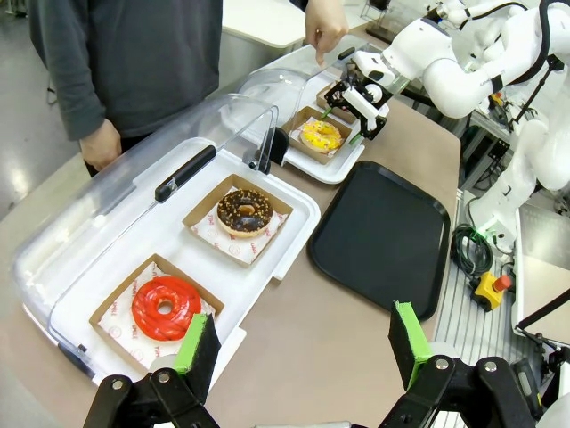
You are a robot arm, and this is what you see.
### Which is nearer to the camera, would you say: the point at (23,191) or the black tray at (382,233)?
The black tray at (382,233)

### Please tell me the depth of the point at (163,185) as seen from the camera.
Roughly 303 mm

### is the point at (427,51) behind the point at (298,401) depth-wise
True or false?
True

